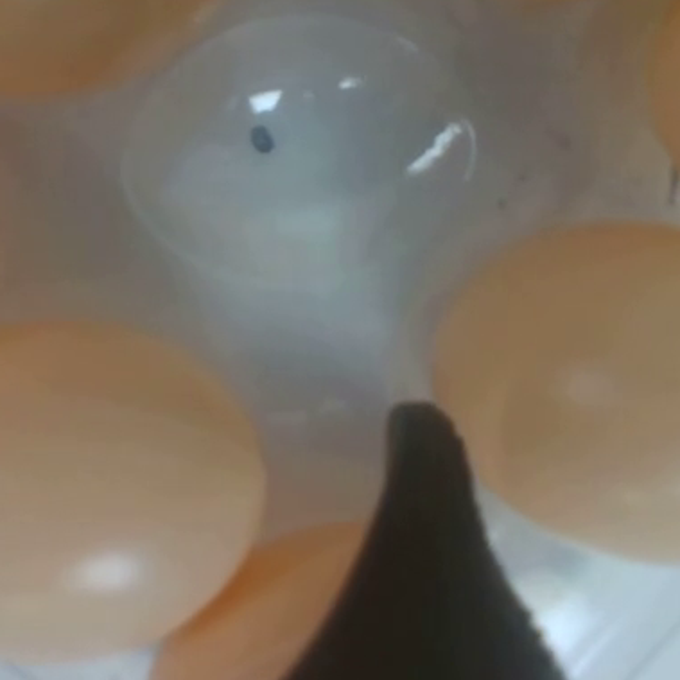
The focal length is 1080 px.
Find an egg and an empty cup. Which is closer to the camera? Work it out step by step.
Egg: at (639, 392), depth ≈ 12.4 cm
Empty cup: at (296, 156), depth ≈ 15.7 cm
Compare the depths: 12.4 < 15.7
Closer to the camera: egg
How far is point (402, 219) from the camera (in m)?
0.160
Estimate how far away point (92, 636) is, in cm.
13.0
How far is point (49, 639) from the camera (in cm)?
12.9
